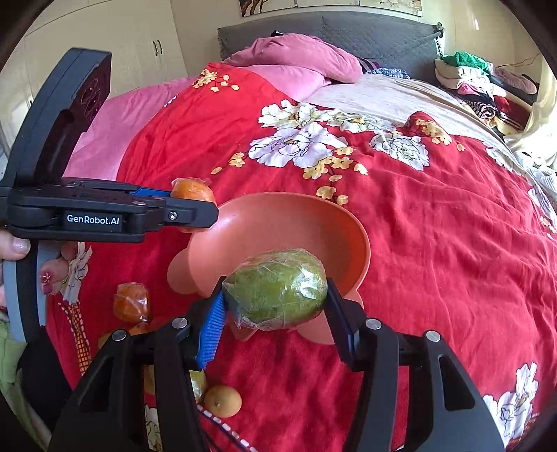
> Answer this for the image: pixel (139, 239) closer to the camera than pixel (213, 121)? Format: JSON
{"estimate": true}
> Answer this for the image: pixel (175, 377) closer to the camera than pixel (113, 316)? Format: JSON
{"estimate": true}
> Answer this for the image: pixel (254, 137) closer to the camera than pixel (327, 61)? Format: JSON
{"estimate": true}
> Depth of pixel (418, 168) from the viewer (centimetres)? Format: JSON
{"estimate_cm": 25.3}
